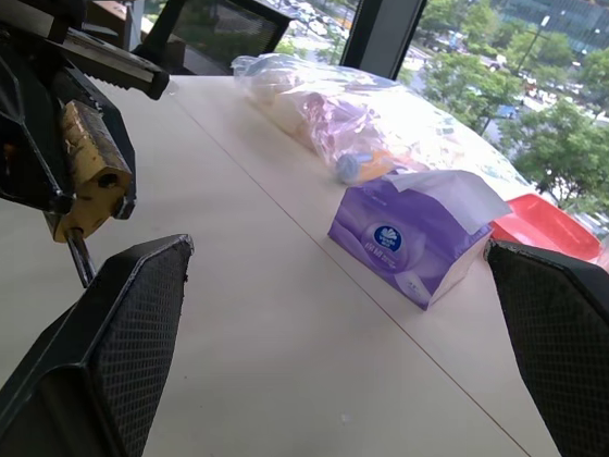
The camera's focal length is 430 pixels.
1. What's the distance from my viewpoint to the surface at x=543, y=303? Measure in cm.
Roughly 7.9 cm from the viewpoint.
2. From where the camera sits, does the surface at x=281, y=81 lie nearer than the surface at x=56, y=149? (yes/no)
no
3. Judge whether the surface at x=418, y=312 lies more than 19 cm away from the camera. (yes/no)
yes
